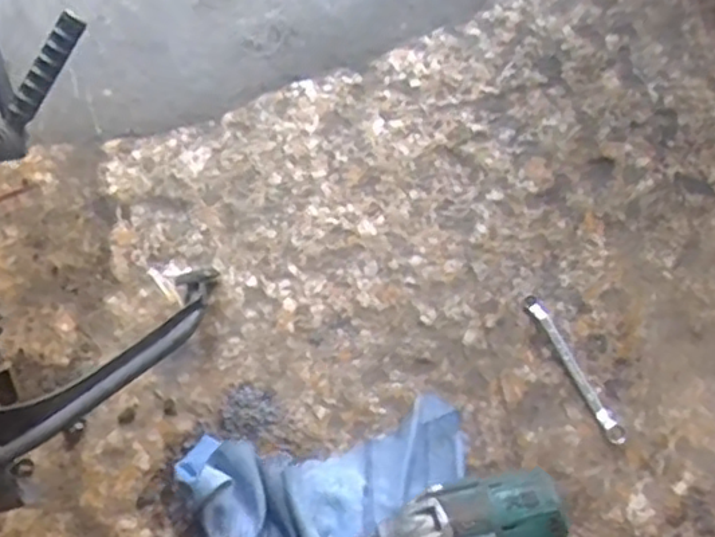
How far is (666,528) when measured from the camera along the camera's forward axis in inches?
23.42

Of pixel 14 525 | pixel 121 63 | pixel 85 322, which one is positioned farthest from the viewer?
pixel 121 63

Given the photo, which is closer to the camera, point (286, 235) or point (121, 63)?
point (286, 235)

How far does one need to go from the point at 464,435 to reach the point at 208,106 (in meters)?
0.38

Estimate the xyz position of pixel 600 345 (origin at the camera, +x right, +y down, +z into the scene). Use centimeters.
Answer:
(20.0, 6.4, 65.7)

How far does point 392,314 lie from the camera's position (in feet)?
2.21

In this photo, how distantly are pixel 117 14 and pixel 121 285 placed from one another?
0.957 feet

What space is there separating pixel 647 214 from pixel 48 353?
0.52m

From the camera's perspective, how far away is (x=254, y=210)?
716mm

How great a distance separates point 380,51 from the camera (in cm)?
78.0

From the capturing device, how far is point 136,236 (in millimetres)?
703

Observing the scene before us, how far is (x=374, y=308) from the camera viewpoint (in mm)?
675

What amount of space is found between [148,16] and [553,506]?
0.60m

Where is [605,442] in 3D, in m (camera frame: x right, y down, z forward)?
(0.193, 0.135, 0.621)

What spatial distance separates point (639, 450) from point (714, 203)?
241 mm

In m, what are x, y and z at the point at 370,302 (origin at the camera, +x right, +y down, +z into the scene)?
(0.011, 0.029, 0.677)

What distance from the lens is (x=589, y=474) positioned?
2.016 feet

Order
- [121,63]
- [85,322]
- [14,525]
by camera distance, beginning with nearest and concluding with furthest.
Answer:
[14,525] < [85,322] < [121,63]

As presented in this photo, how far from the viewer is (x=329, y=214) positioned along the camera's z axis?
714mm

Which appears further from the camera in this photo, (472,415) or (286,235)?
(286,235)

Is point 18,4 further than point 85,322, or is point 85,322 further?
point 18,4

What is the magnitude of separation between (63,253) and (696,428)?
21.24 inches

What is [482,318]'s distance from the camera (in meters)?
0.67
